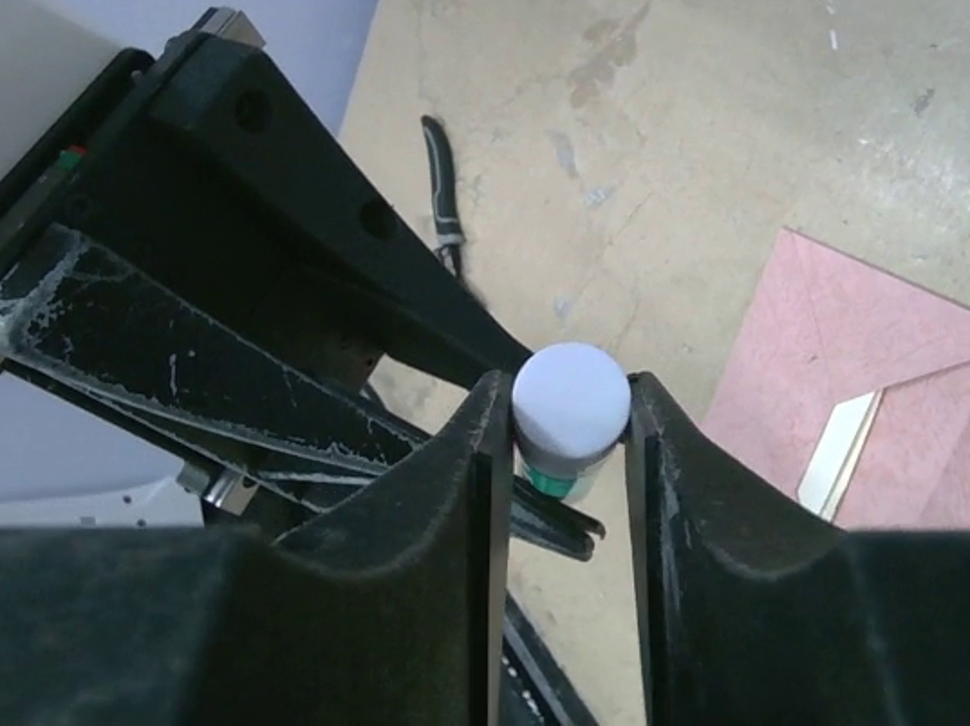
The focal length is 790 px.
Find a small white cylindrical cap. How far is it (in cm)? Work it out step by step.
Pixel: (573, 383)
Edges: (564, 343), (580, 474)
Size in the image = √((580 − 564)² + (474 − 343)²) = 132 px
Physical size ≈ 2.2 cm
Distance from the camera = focal length × physical size / size in the image = 790 × 2.2 / 132 = 13.2 cm
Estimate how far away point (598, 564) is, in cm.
44.8
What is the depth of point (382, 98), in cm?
64.4
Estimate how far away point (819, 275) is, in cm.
34.7
